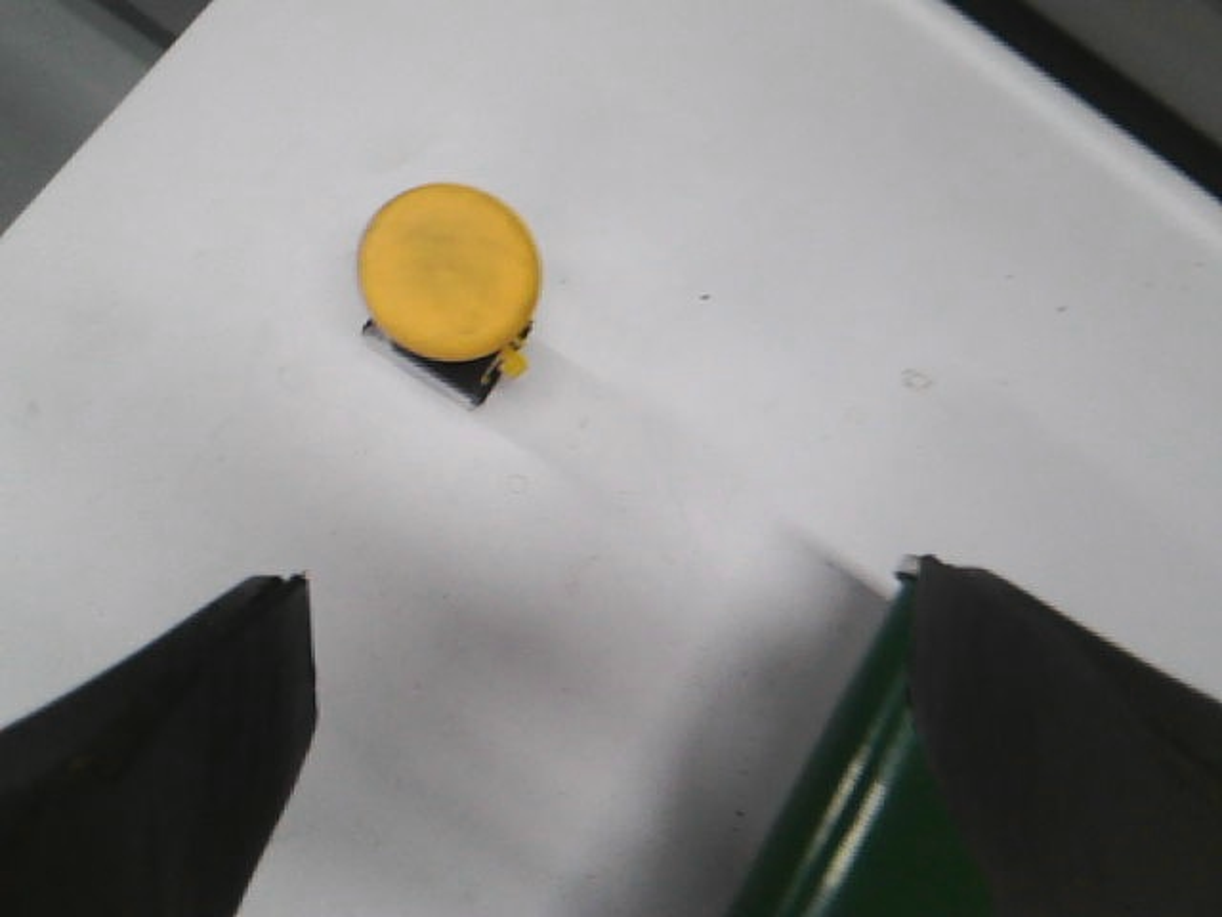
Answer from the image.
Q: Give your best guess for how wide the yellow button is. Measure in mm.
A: 39 millimetres, roughly.
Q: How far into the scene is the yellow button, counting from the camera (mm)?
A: 194 millimetres or so.
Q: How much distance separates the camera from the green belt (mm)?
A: Approximately 196 millimetres.
